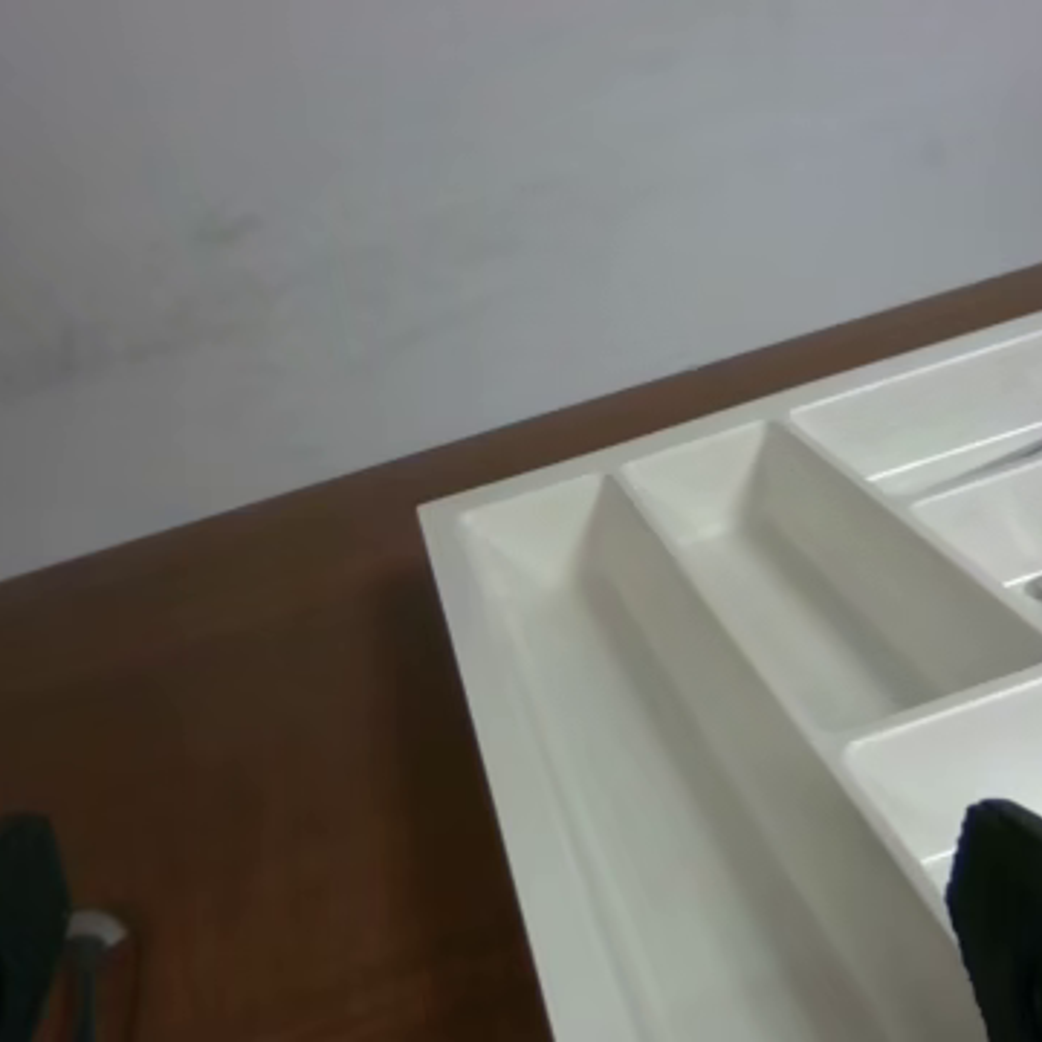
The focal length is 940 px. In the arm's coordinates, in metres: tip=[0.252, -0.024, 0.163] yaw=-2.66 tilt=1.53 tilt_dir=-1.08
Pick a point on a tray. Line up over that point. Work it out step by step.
Tray: at (727, 771)
Where the gripper would land: below the image
Offset right in the image ≈ 0.037 m
Offset up in the image ≈ 0.174 m
Image right, in the arm's axes = (cos(yaw), sin(yaw)) = (cos(-2.66), sin(-2.66)) = (-0.886, -0.463)
Image up, in the arm's axes = (-sin(yaw), cos(yaw)) = (0.463, -0.886)
Move = offset right × image right + offset up × image up = 0.037 × (-0.886, -0.463) + 0.174 × (0.463, -0.886) = (0.048, -0.171) m
New position = tip + move = (0.252, -0.024) + (0.048, -0.171) = (0.300, -0.195) m
Distance to move = √(0.048² + (-0.171)²) = 0.178 m
Lined up before moving (within 0.02 m)? 0.178 ≥ 0.02, so no
